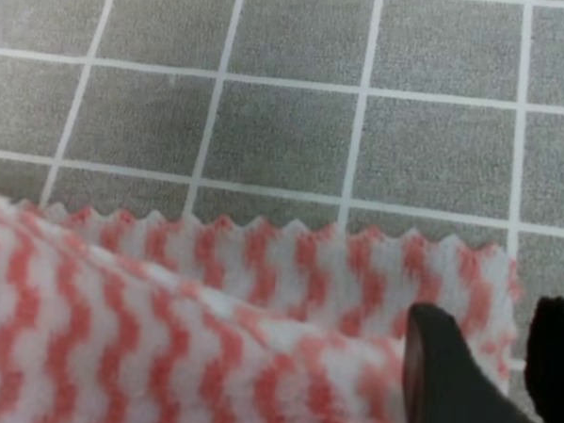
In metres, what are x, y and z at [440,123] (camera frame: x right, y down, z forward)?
(0.045, -0.025, 0.168)

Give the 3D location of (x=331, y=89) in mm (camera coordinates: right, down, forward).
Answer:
(15, -37, 175)

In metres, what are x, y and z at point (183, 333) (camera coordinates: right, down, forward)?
(-0.026, 0.032, 0.149)

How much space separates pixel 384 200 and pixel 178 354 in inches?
2.74

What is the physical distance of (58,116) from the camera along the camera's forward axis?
180 millimetres

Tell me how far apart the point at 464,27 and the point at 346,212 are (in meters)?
0.071

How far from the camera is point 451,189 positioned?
160mm

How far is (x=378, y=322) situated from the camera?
0.147 metres

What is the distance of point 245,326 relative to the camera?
14.9cm

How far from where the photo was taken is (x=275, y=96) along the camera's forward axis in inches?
6.94

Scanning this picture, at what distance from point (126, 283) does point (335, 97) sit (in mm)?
82

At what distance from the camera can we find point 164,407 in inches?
5.81

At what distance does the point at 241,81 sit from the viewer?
0.179 metres

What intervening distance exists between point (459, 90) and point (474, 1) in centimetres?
3.3

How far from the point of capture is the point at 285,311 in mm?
150

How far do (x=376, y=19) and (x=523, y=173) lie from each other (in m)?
0.066

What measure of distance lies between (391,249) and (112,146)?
88 millimetres

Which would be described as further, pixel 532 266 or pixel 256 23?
pixel 256 23

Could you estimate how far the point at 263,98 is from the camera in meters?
0.176

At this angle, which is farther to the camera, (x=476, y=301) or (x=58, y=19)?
(x=58, y=19)

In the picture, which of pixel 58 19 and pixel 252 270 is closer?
pixel 252 270
